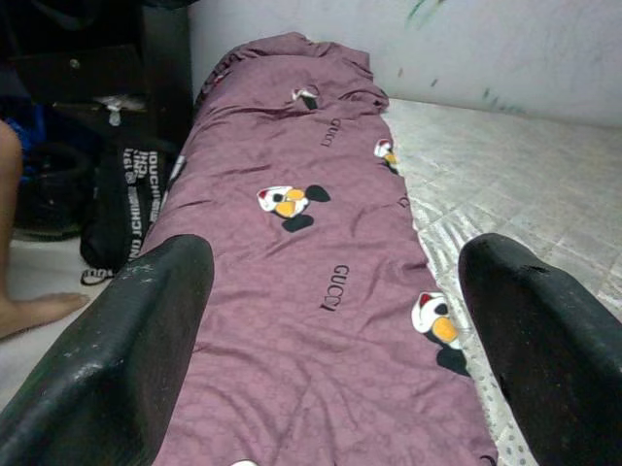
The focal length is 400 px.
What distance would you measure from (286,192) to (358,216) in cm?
14.2

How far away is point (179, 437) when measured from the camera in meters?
0.378

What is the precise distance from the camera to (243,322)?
1.612ft

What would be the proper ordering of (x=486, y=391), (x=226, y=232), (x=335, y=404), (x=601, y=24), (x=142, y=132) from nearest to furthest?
(x=335, y=404)
(x=486, y=391)
(x=226, y=232)
(x=142, y=132)
(x=601, y=24)

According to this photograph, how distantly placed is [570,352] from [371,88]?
1.144m

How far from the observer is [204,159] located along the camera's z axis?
0.788 metres

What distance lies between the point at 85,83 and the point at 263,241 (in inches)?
25.08

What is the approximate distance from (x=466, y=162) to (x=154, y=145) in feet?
2.571

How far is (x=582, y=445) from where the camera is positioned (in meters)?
0.060

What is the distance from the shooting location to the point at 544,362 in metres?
0.067

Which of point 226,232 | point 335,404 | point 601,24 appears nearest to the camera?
point 335,404

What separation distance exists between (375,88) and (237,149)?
51.0 centimetres

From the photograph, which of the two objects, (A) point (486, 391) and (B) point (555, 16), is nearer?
(A) point (486, 391)

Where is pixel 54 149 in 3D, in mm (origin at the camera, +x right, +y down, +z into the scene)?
(-692, -226, 1046)

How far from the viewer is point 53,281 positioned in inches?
39.68

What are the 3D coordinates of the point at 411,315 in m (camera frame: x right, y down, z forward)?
(0.132, 0.111, 0.535)

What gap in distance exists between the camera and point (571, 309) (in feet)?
0.214

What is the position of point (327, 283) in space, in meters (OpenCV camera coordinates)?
(0.018, 0.072, 0.566)

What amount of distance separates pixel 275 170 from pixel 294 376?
0.450 m

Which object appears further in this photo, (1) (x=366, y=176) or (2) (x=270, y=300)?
(1) (x=366, y=176)

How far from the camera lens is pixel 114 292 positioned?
0.068 meters

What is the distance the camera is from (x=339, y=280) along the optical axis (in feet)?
1.881

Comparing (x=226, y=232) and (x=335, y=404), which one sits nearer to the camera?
(x=335, y=404)
